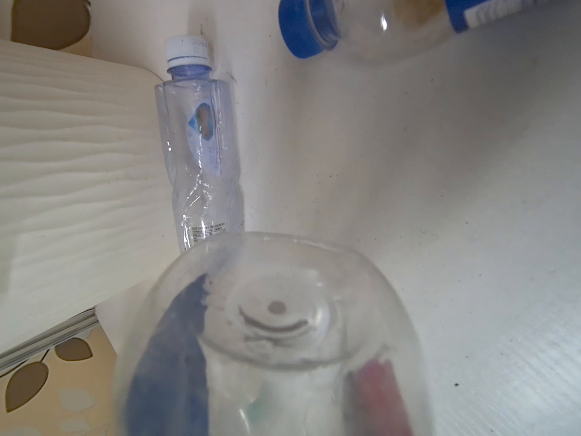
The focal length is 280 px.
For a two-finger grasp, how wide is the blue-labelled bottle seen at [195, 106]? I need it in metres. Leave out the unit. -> 0.06
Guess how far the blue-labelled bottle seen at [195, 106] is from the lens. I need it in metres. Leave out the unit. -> 0.21
